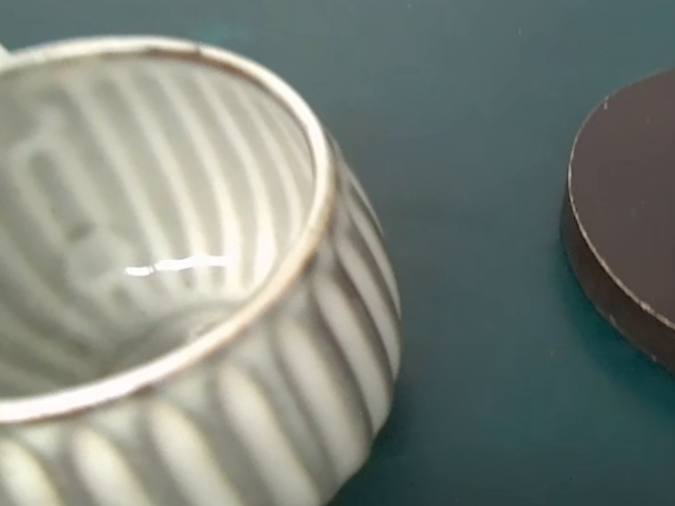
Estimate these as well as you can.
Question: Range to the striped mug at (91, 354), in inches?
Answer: The striped mug at (91, 354) appears at a camera distance of 7.2in.

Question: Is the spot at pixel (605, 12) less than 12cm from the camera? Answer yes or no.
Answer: No.

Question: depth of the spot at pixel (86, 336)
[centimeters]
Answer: Seen from the camera, the spot at pixel (86, 336) lies at a depth of 18.2cm.

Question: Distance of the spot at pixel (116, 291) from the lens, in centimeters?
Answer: The spot at pixel (116, 291) appears at a camera distance of 18.6cm.

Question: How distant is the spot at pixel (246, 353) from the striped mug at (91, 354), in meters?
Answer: In the real scene, the striped mug at (91, 354) and the spot at pixel (246, 353) are separated by 0.089m, point to point.

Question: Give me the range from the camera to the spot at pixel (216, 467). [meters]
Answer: The estimated depth of the spot at pixel (216, 467) from the camera is 0.110m.

